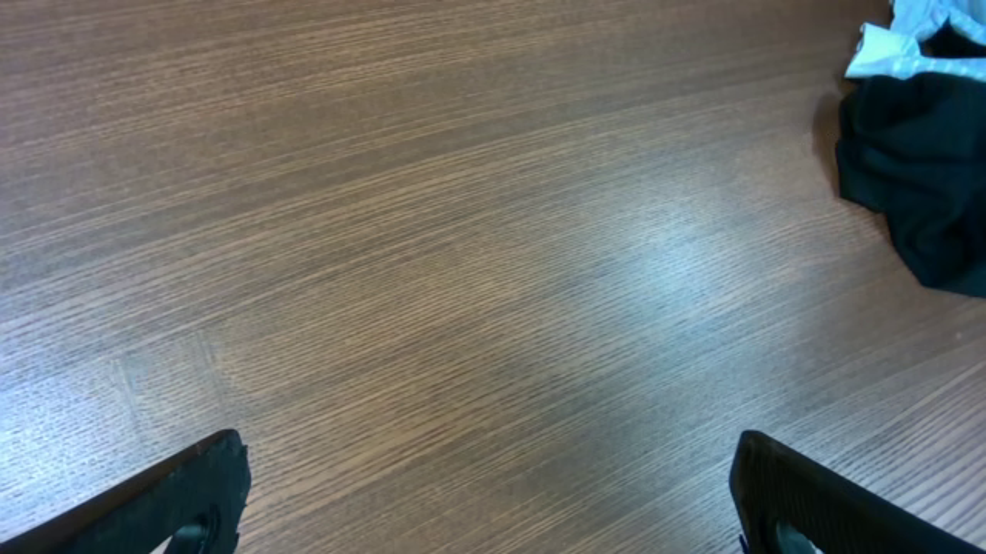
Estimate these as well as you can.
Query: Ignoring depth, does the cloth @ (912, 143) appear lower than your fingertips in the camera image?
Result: no
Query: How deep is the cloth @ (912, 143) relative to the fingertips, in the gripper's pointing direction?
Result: 11.2 inches
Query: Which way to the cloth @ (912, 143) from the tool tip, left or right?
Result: right
